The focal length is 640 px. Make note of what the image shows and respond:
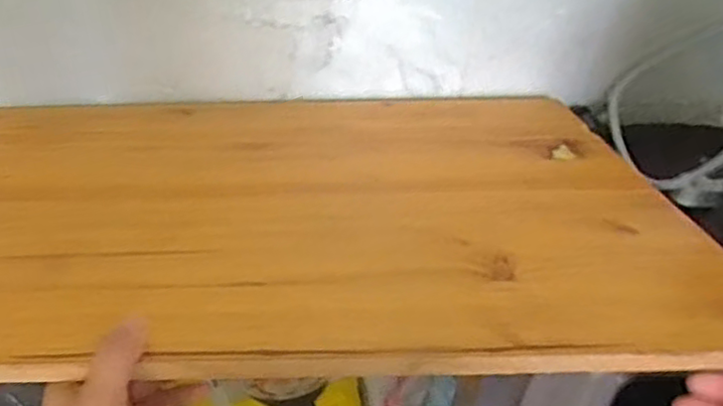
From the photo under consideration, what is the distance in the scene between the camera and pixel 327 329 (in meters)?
0.36

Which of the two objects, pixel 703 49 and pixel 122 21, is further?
pixel 703 49

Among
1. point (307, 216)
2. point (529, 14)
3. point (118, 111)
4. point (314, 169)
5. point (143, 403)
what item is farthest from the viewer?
point (529, 14)

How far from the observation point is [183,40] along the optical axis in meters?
0.57

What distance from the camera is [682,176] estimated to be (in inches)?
23.32

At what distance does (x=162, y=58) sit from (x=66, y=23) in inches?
3.51

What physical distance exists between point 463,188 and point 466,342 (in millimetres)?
164

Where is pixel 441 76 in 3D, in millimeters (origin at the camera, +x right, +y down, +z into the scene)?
(66, -115, 637)

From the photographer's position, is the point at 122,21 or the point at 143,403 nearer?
the point at 143,403

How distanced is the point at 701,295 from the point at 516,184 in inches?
5.49

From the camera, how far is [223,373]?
0.33 meters

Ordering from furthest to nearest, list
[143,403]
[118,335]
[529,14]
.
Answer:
[529,14], [143,403], [118,335]

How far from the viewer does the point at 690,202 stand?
58.4 centimetres

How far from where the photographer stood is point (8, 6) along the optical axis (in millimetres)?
512

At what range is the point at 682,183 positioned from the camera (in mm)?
586

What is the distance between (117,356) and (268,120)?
301mm

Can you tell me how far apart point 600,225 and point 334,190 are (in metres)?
0.18

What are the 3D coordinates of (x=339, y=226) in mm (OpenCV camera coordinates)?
(-18, 17, 447)

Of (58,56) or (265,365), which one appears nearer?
(265,365)

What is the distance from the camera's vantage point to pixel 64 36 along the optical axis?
1.762 feet

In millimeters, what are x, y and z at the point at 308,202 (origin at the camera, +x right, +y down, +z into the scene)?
(-41, 0, 466)

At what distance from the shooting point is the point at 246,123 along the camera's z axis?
1.819 feet

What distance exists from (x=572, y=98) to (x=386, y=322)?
1.269 ft
